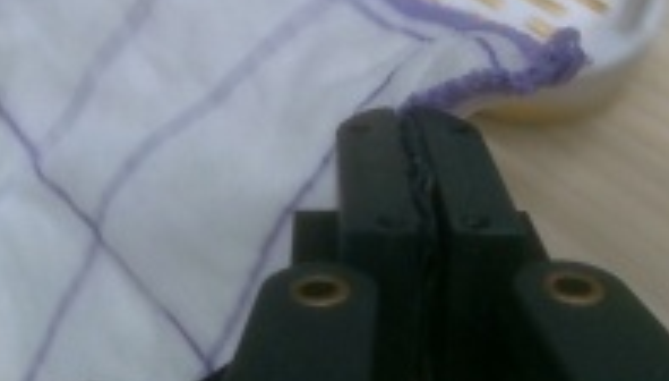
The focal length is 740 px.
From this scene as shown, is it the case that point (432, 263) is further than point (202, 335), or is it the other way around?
point (202, 335)

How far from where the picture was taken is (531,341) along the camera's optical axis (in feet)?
0.223

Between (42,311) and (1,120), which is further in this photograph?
(1,120)

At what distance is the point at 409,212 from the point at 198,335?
0.112m

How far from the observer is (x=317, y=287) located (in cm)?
7.4

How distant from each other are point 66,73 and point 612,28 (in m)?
0.152

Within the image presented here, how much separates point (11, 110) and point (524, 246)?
0.175 metres

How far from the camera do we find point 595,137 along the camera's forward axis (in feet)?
0.680

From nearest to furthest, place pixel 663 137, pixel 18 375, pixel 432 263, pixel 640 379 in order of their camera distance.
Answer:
pixel 640 379, pixel 432 263, pixel 18 375, pixel 663 137

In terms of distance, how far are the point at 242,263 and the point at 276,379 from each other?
0.415 ft

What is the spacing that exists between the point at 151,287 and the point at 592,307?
0.454 feet

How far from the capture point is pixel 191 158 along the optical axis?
0.196 metres

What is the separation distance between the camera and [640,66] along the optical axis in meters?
0.218

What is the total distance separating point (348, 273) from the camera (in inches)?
2.95

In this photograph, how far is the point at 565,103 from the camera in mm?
200

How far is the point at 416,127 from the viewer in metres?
0.111

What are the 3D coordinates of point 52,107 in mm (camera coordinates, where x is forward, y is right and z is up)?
(209, -80, 24)

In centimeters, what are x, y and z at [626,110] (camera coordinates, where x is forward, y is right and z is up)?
(21.1, 8.4, 2.3)

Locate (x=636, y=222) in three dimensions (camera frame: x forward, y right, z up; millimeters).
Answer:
(195, 79, -8)

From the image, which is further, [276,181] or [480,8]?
[480,8]

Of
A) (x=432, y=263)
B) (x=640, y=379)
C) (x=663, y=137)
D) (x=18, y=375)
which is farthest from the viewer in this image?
(x=663, y=137)

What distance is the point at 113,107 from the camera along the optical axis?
20.6 cm

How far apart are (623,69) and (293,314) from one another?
0.157 metres
